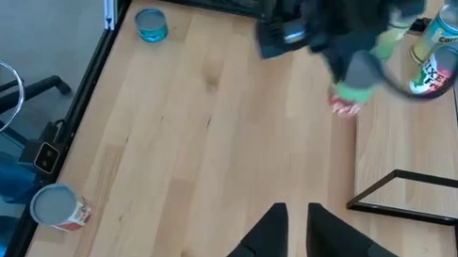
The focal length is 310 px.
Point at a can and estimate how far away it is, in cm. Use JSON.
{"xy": [443, 33], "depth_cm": 56.5}
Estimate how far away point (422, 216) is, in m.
0.56
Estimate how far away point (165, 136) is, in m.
0.57
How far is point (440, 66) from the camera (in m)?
0.54
